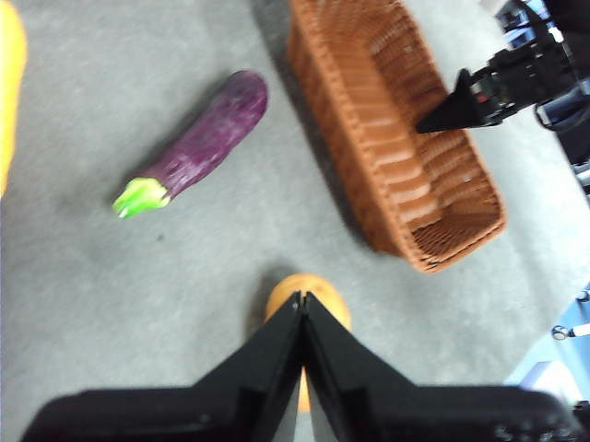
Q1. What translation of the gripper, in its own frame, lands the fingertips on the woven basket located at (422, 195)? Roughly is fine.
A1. Go 13 cm to the right, 7 cm down and 33 cm forward.

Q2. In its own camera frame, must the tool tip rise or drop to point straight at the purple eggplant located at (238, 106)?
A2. Go up.

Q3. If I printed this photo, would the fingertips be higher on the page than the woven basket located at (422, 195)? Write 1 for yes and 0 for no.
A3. 0.

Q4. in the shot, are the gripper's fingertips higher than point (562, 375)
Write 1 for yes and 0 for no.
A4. 1.

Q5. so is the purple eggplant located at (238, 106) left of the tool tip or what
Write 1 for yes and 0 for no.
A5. 1

